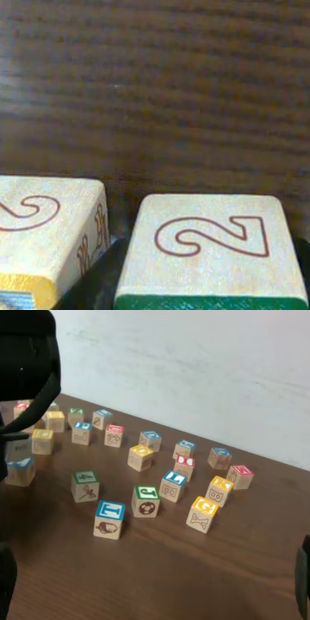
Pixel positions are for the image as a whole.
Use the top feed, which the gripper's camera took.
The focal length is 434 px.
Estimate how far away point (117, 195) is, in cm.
9.4
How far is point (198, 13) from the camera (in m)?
0.08
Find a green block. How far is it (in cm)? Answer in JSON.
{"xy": [211, 272], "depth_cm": 7.1}
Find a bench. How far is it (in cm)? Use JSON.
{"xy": [306, 32], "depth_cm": 8.1}
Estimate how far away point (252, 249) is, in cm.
7.7
